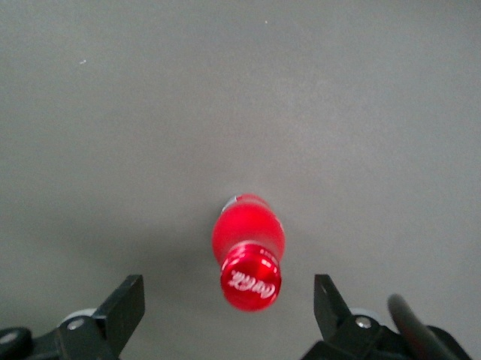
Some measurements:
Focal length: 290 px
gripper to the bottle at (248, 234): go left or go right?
right
